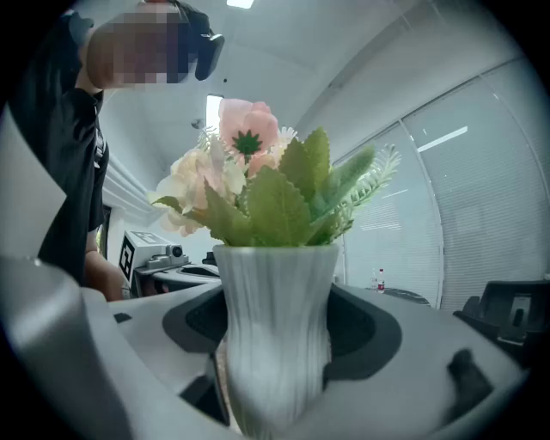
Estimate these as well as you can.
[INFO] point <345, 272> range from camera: 1.53 m
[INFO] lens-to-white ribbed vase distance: 0.06 m
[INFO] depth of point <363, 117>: 1.20 m
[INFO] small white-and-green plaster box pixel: no small white-and-green plaster box visible
